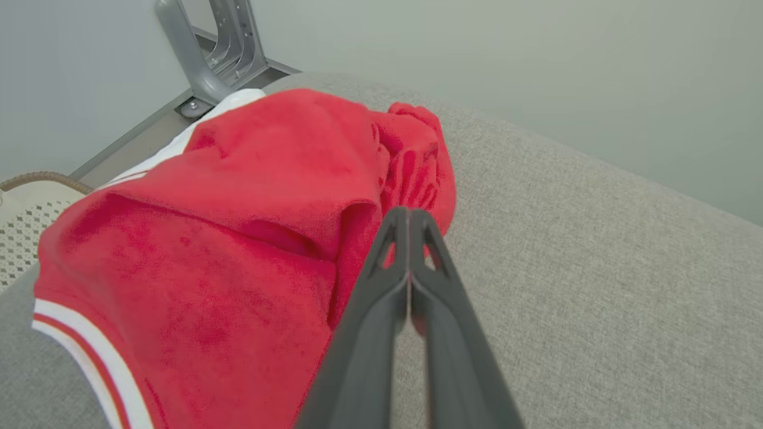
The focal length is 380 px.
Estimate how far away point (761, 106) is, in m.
0.418
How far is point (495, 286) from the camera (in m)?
0.197
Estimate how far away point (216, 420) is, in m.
0.128
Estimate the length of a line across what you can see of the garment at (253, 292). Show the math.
True size ≈ 20.5 cm
Opposite edges: (96, 393), (450, 167)
Size in pixels = sqrt((450 - 96)^2 + (393 - 167)^2) = 420 px
